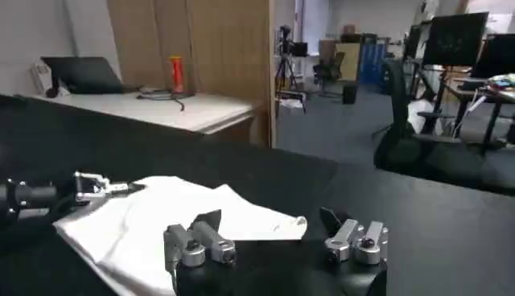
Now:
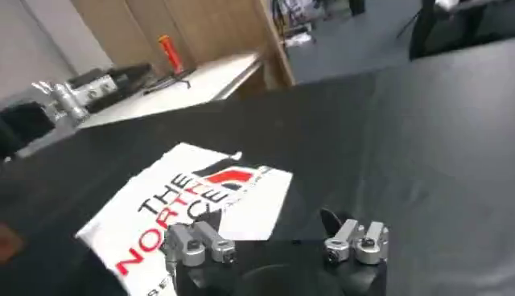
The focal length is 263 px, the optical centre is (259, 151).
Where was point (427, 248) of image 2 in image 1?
out of view
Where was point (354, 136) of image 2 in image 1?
[303, 210]
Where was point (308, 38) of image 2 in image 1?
[300, 105]
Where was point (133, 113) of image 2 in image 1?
[117, 111]
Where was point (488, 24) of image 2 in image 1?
[435, 157]
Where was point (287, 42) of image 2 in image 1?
[281, 101]
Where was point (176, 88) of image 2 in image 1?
[169, 106]
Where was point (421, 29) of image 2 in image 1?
[388, 140]
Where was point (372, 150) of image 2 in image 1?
[312, 226]
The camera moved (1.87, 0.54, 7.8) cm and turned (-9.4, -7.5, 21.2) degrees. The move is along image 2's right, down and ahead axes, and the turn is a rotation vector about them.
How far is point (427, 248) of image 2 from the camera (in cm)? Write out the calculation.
Match in image 1: out of view, so can't triangulate
Depth by eye ≈ 21.4 cm
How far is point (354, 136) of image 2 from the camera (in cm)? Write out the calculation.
Match in image 1: (303, 210)
Lens distortion: small
With the camera's turn undone = (303, 210) rotated by (9.4, 7.5, -21.2) degrees = (349, 142)
Parallax in y = 142 − 136 = 6 px, too small to triangulate
Depth by eye ≈ 38.6 cm
